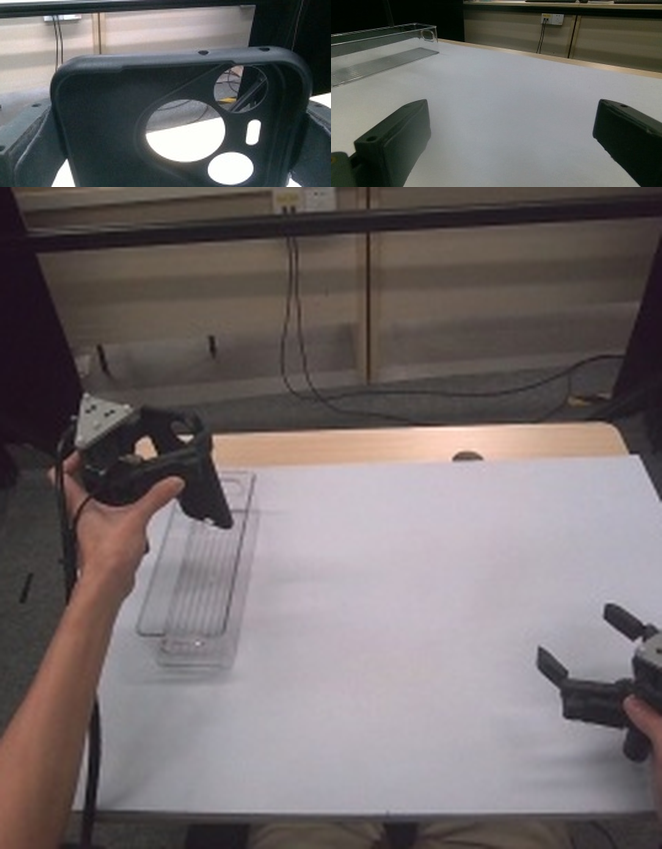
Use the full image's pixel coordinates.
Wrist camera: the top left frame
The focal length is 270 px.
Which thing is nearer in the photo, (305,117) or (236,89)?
(305,117)

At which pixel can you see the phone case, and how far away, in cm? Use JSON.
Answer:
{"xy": [181, 149], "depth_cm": 43.0}

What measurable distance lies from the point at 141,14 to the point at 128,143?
145.3cm

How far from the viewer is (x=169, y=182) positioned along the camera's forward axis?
0.097m

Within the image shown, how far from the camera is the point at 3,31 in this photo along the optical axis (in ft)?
3.726

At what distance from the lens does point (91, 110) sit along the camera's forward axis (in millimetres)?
85

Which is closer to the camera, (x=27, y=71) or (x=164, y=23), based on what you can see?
(x=27, y=71)

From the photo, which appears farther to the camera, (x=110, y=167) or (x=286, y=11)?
(x=286, y=11)

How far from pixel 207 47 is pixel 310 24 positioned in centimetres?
61.5

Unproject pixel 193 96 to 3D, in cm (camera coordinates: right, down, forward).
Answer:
(0.9, 0.1, 8.6)

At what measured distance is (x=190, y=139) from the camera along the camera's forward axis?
0.453 m

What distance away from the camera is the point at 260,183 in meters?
0.099

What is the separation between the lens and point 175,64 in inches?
3.15

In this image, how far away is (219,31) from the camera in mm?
1804

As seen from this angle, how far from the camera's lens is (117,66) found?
3.09 inches

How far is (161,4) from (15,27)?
671 mm

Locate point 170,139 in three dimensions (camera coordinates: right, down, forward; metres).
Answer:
(0.007, 0.077, 0.449)

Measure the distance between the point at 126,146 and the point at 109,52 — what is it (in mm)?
1432
